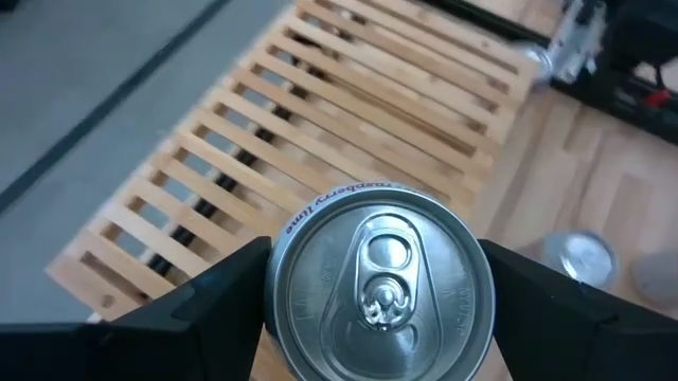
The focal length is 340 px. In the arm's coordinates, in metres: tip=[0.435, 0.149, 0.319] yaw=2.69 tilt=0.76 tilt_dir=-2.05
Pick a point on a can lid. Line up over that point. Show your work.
Can lid: pixel (379, 284)
Where the gripper would land: (373, 253)
Gap right in the picture ≈ -0.001 m
Gap up in the picture ≈ -0.013 m
Picture right, in the arm's axes = (cos(yaw), sin(yaw)) = (cos(2.69), sin(2.69)) = (-0.900, 0.436)
Picture up, in the arm's axes = (-sin(yaw), cos(yaw)) = (-0.436, -0.900)
Move = gap right * picture right + gap up * picture up = -0.001 * (-0.900, 0.436) + (-0.013) * (-0.436, -0.900) = (0.007, 0.011) m
Goal = tip + move = (0.435, 0.149) + (0.007, 0.011) = (0.442, 0.160) m
Distance to move = sqrt(0.007^2 + 0.011^2) = 0.013 m
Lined up before the move (within 0.02 m)? 0.013 < 0.02, so yes
